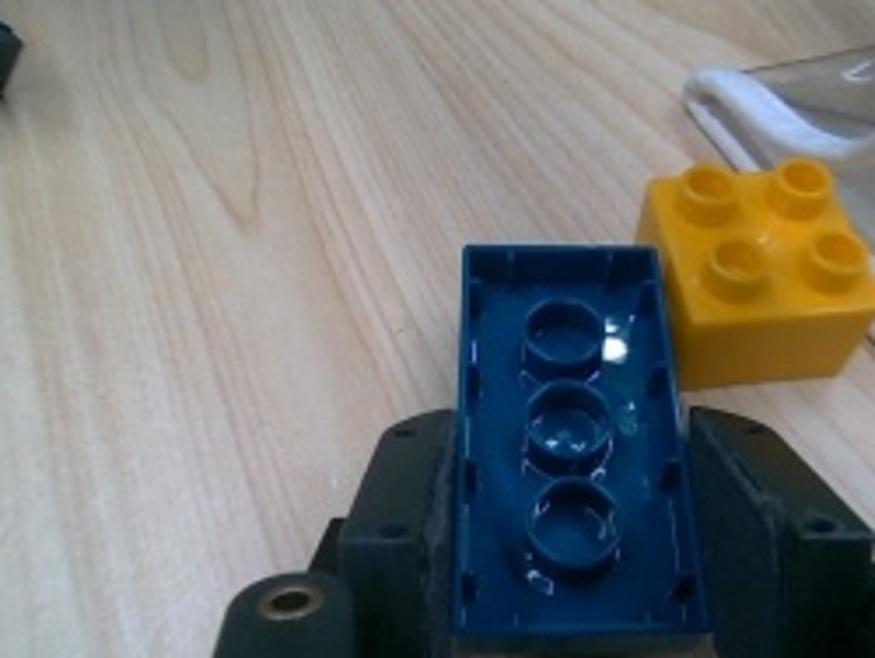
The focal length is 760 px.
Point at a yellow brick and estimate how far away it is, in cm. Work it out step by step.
Location: (764, 260)
Edge pixels: (734, 174), (791, 376)
Size in the image = √((791 - 734)² + (376 - 174)²) = 210 px
Real size ≈ 3.5 cm
Depth = focal length × real size / size in the image = 760 × 3.5 / 210 = 12.7 cm
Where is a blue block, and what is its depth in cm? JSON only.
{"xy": [575, 530], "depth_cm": 9.0}
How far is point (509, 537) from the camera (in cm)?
9.0
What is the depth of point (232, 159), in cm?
15.7
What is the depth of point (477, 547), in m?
0.090
